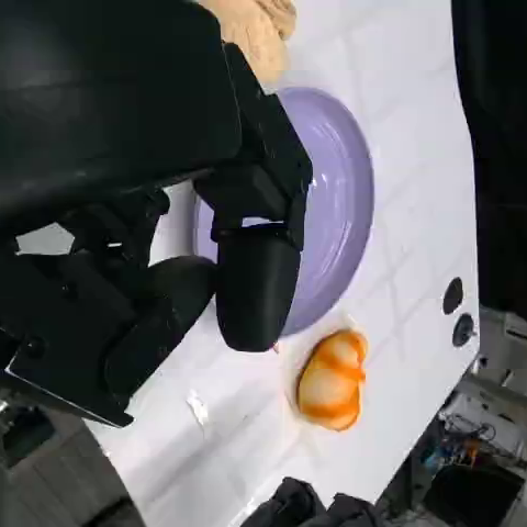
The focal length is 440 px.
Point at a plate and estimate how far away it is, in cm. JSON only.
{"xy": [344, 208], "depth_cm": 39.5}
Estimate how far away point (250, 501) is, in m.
0.42
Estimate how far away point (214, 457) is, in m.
0.38
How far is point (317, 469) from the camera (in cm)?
49.6
